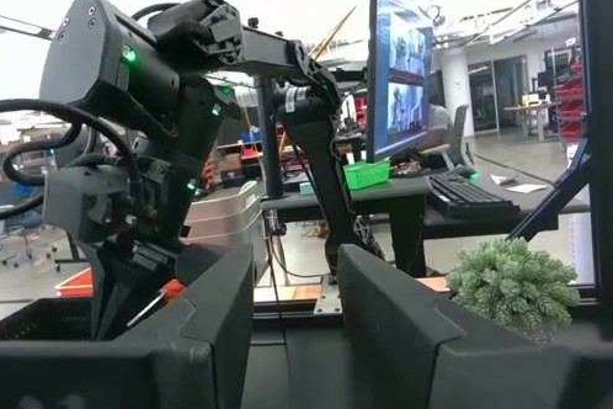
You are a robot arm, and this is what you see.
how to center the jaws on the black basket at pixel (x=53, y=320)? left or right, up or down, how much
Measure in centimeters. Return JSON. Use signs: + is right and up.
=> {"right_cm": -22.9, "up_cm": -21.5}
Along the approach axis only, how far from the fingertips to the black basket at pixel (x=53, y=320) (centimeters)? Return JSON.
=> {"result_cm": 24.7}
